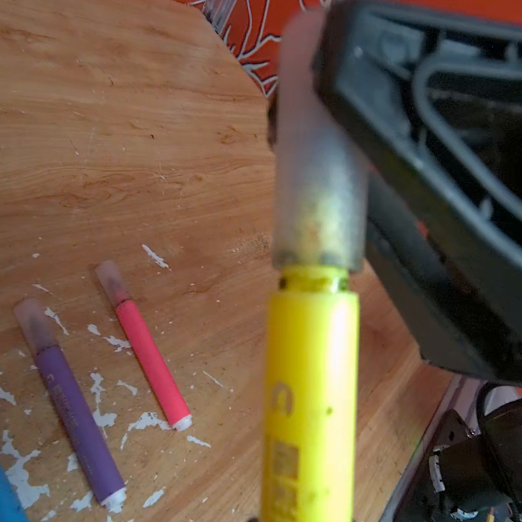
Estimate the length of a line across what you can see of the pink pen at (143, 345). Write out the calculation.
Actual span: about 13.5 cm
Edges: (103, 262), (185, 429)
Span in the image = sqrt((185 - 103)^2 + (429 - 262)^2) = 186 px
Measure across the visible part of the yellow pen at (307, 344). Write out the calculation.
Actual span: about 1.3 cm
Edges: (268, 343), (357, 347)
Span in the image = sqrt((357 - 268)^2 + (347 - 343)^2) = 89 px
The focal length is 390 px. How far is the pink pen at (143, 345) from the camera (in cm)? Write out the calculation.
Depth = focal length * actual span / span in the image = 390 * 13.5 / 186 = 28.3 cm
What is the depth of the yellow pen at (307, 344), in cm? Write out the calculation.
Depth = focal length * actual span / span in the image = 390 * 1.3 / 89 = 5.7 cm
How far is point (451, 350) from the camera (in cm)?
9.6
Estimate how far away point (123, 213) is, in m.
0.352
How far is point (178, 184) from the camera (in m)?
0.416
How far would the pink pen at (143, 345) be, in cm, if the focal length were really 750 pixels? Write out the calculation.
Depth = focal length * actual span / span in the image = 750 * 13.5 / 186 = 54.4 cm
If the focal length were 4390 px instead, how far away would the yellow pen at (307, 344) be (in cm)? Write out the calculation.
Depth = focal length * actual span / span in the image = 4390 * 1.3 / 89 = 64.1 cm
